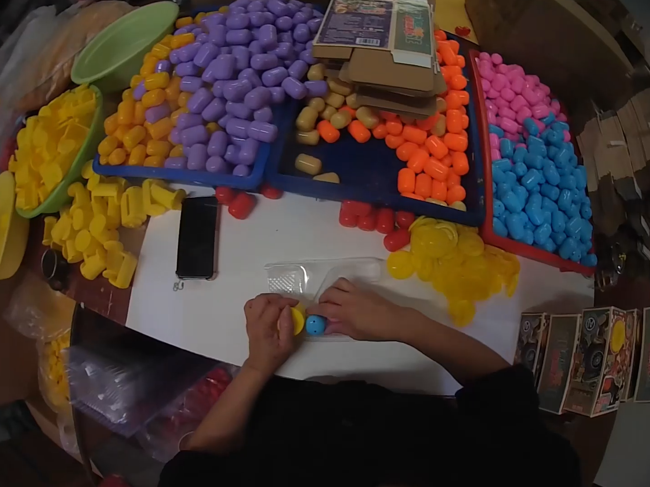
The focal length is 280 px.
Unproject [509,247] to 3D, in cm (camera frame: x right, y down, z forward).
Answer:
(34.0, 0.5, 43.4)

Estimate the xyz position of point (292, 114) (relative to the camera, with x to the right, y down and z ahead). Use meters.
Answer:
(-0.057, -0.226, 0.450)

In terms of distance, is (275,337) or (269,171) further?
(269,171)

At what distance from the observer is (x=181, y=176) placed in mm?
406

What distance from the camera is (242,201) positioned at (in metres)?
0.465

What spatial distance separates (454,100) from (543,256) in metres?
0.354

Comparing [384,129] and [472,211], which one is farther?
[384,129]

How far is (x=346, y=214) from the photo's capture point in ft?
1.502

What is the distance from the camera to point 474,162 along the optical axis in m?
0.456

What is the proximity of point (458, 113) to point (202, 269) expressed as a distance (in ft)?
1.762

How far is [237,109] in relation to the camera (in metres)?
0.399

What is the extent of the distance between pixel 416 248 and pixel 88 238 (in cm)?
60.6

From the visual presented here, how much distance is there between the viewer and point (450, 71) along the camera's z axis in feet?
1.489

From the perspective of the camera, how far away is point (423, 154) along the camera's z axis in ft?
1.587

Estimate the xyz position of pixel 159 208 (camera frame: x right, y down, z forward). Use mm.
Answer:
(-313, -67, 460)

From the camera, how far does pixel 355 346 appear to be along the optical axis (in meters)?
0.426

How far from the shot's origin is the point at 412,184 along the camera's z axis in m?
0.480

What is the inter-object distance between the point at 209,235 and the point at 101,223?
230 millimetres

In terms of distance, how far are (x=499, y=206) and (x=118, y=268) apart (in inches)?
27.46

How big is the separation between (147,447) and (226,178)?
1.018 m

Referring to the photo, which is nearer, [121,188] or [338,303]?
[338,303]
